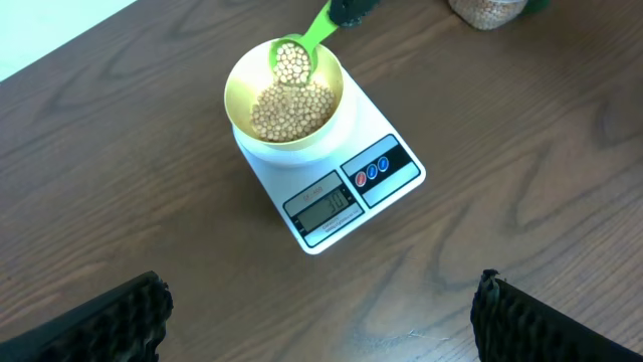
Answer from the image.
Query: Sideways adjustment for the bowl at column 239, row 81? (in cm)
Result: 8.7 centimetres to the left, roughly.
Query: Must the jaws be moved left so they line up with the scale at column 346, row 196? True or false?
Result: false
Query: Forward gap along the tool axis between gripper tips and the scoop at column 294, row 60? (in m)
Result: About 0.257 metres, forward only.
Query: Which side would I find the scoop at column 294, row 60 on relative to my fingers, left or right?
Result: The answer is left.
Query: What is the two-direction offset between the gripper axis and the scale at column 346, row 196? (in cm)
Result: Go 2.3 centimetres to the right and 9.1 centimetres down.
